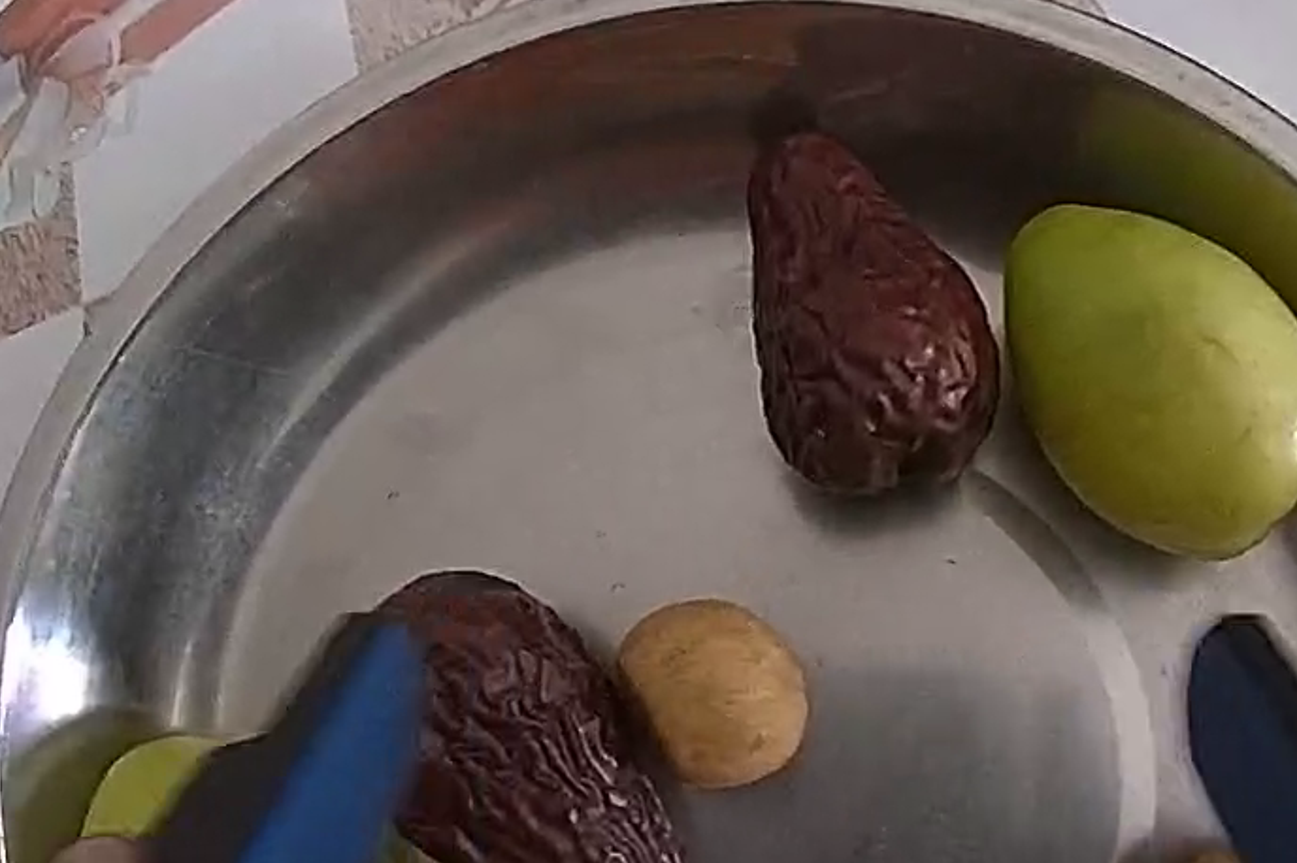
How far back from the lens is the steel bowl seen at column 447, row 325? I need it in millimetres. 182 millimetres
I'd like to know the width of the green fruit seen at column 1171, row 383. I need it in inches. 1.5 inches
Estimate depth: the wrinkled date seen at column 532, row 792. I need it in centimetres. 13.4 centimetres
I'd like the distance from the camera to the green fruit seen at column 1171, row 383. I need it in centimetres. 14.0 centimetres
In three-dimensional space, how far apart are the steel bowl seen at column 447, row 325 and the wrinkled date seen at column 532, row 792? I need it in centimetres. 7.9 centimetres
